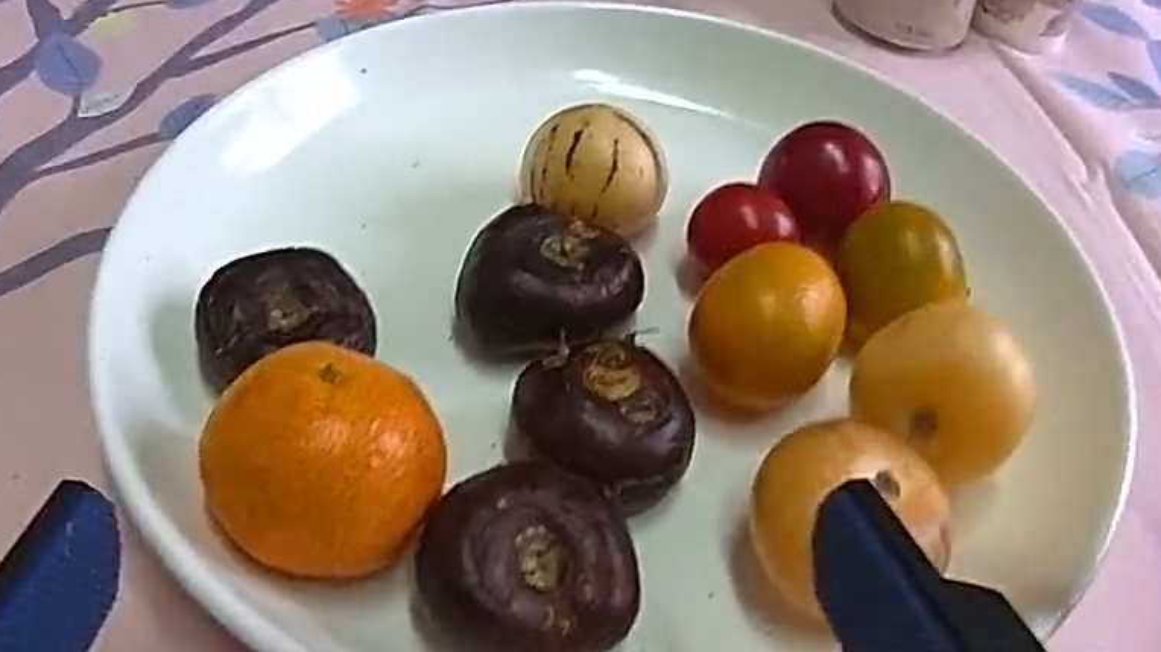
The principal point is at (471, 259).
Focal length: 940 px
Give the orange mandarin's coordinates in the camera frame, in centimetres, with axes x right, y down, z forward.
(-2.5, 3.8, 16.1)

